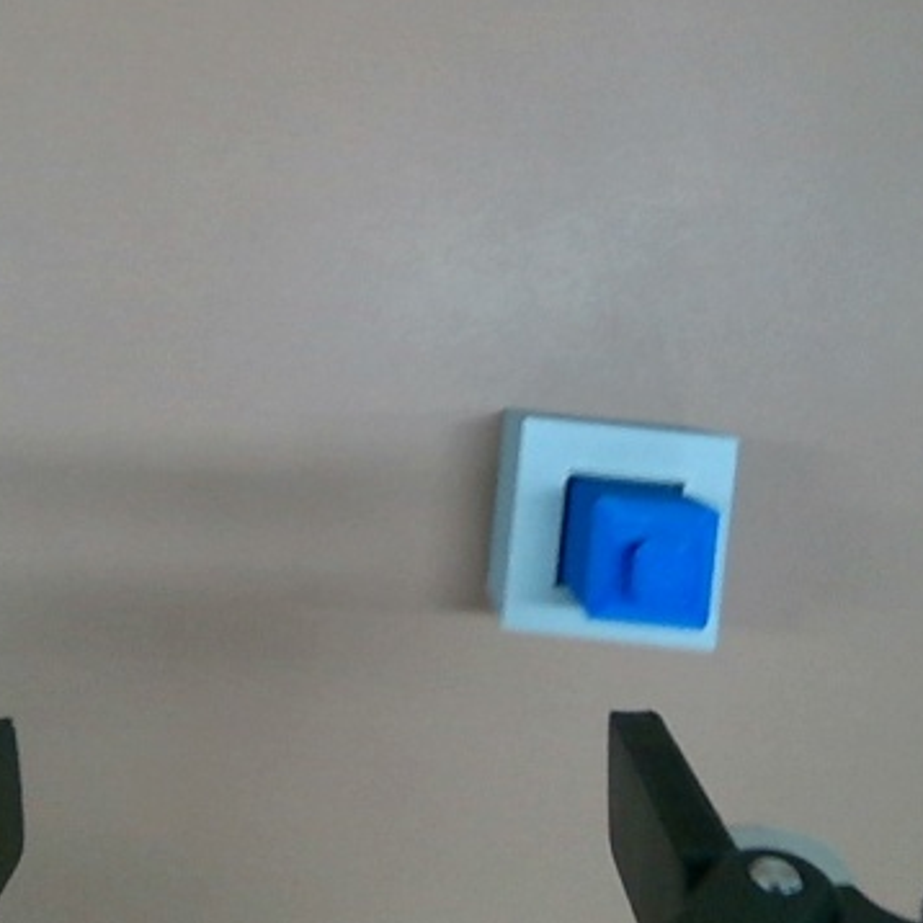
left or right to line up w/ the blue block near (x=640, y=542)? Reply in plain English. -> From the hand's current position, the blue block near (x=640, y=542) is to the right.
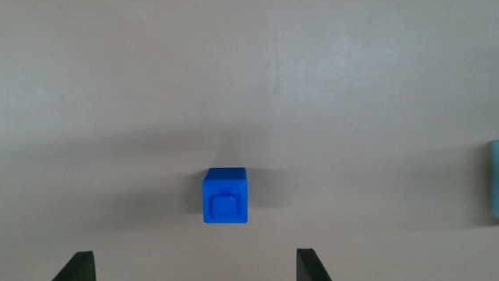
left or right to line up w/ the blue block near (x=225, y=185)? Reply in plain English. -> From the hand's current position, the blue block near (x=225, y=185) is to the right.
